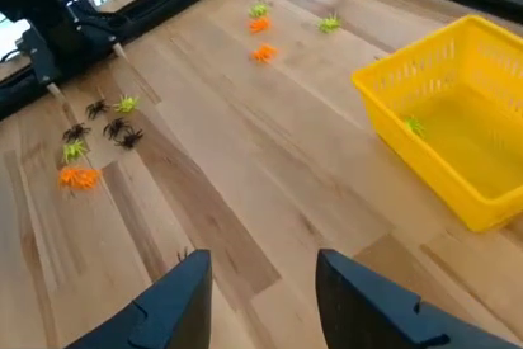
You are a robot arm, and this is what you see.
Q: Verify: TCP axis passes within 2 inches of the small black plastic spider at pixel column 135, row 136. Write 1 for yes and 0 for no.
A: 0
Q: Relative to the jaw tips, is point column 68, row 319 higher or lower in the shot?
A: Point column 68, row 319 is lower in the shot.
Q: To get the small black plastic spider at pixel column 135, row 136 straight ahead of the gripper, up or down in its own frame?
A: To aim directly at the small black plastic spider at pixel column 135, row 136, the end effector must shift, in its own frame, down.
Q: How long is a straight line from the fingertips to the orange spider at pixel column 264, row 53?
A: I estimate 16.2 inches.
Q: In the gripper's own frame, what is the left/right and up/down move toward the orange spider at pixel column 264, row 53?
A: The sideways and vertical offset from the gripper's axis to the orange spider at pixel column 264, row 53 is 1.0 inches to the right and 1.7 inches up.
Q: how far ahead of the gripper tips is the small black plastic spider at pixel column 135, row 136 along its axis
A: The small black plastic spider at pixel column 135, row 136 is 14.1 inches ahead.
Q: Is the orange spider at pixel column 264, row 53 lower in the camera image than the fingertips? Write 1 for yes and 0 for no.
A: 0.
